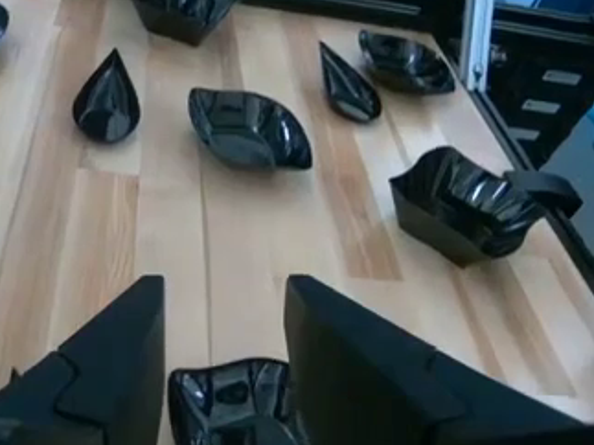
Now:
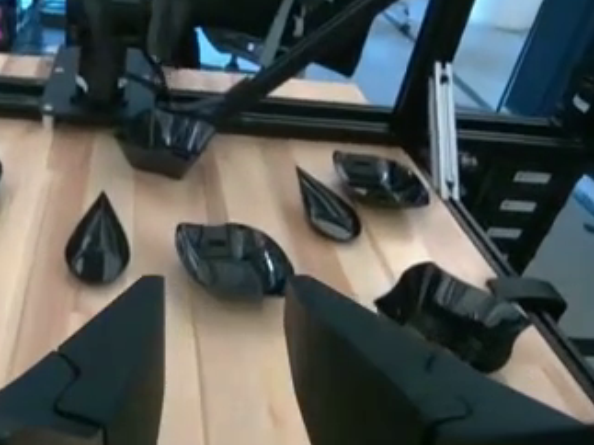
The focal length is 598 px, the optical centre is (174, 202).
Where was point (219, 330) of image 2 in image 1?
[227, 196]
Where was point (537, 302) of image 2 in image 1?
[552, 197]
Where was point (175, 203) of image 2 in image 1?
[190, 68]
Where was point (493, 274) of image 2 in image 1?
[511, 167]
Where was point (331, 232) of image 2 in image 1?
[351, 112]
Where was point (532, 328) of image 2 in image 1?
[545, 221]
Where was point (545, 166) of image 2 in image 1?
[577, 67]
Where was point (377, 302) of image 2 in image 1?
[392, 181]
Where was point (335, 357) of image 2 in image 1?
on the gripper
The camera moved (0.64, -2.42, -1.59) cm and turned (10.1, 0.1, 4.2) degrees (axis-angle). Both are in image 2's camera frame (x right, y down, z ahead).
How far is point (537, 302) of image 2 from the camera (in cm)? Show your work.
Match in image 1: (552, 197)
Lens distortion: small
Corrected for the turn = (552, 197) rotated by (-10.1, -0.1, -4.2) degrees = (557, 275)
Parallax in y = 275 - 302 = -27 px
Pixels from centre = 275 - 202 = 73 px
Depth = (focal length · move down - pixels from centre · move ahead) / parallax = (598 · (-2.42) - 73 · (-1.59)) / (-27) = (-1447.16 - (-116.07)) / (-27) = -1331.09 / (-27) = 49.3 cm
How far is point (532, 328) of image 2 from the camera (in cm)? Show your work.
Match in image 1: (545, 221)
Lens distortion: small
Corrected for the turn = (545, 221) rotated by (-10.1, -0.1, -4.2) degrees = (554, 300)
Parallax in y = 300 - 328 = -28 px
Pixels from centre = 300 - 202 = 98 px
Depth = (focal length · move down - pixels from centre · move ahead) / parallax = (598 · (-2.42) - 98 · (-1.59)) / (-28) = (-1447.16 - (-155.82)) / (-28) = -1291.34 / (-28) = 46.1 cm
